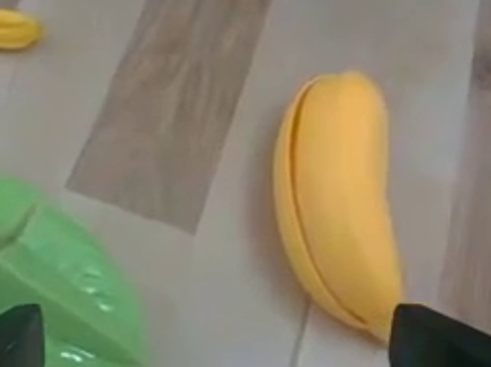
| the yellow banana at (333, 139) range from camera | 0.21 meters |
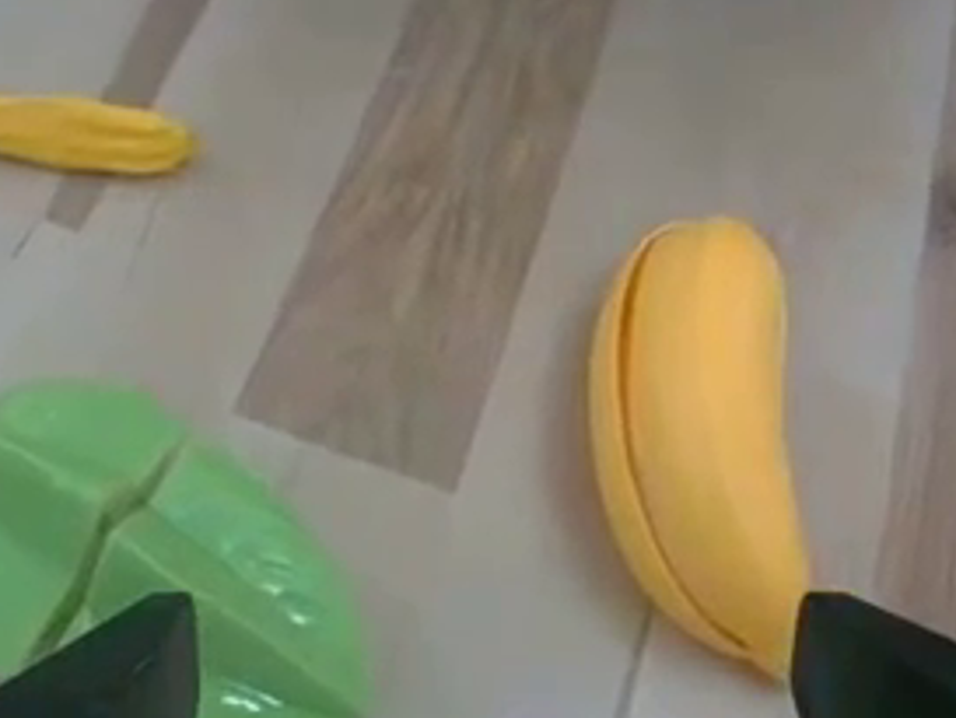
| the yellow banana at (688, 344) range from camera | 0.21 meters |
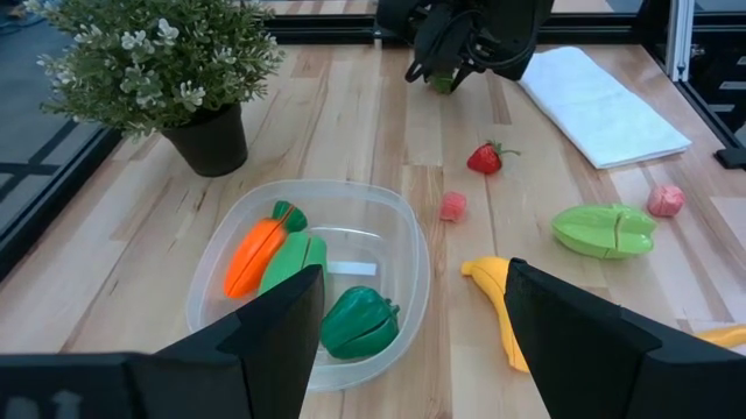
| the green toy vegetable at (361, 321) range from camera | 0.26 meters |
